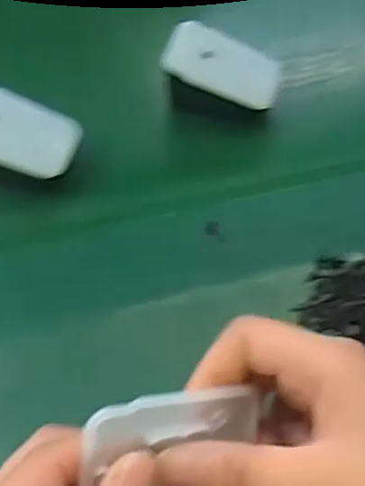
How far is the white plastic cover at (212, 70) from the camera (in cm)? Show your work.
Opposite edges: (167, 40), (277, 94)
Actual size: about 7.5 cm
Apparent size = sqrt((277 - 167)^2 + (94 - 40)^2) = 123 px
Focal length: about 680 px
Distance from the camera = focal length * actual size / apparent size = 680 * 7.5 / 123 = 41.5 cm
